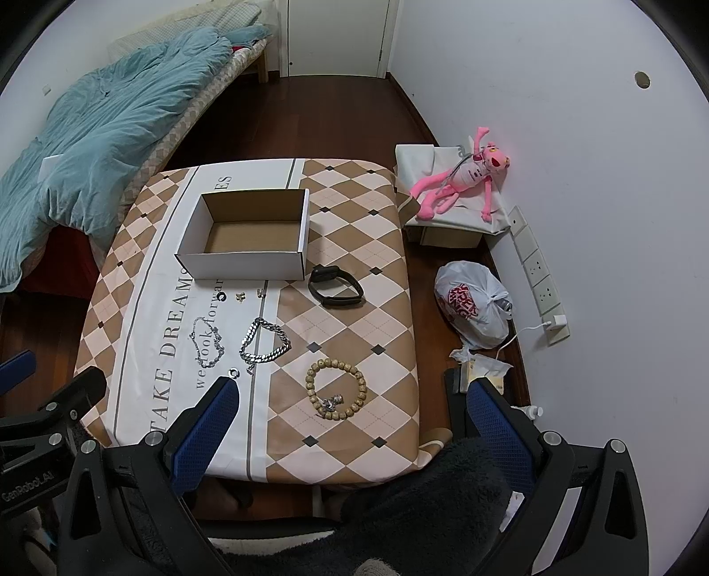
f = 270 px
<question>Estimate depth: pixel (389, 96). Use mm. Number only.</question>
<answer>1670</answer>
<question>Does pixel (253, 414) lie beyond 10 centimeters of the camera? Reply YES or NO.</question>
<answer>YES</answer>
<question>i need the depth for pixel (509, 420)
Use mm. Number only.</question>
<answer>74</answer>
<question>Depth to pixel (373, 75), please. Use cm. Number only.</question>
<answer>183.3</answer>
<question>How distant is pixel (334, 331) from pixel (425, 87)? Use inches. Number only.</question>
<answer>64.6</answer>
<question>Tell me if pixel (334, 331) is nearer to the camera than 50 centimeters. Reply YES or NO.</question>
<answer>YES</answer>
